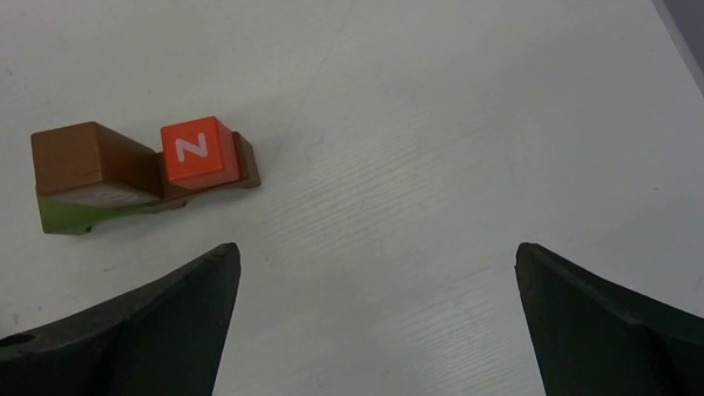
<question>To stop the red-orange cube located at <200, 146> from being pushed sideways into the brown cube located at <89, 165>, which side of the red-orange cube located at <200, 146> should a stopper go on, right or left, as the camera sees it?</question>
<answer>left</answer>
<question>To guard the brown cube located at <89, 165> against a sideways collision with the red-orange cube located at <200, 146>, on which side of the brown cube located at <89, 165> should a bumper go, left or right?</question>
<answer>right</answer>
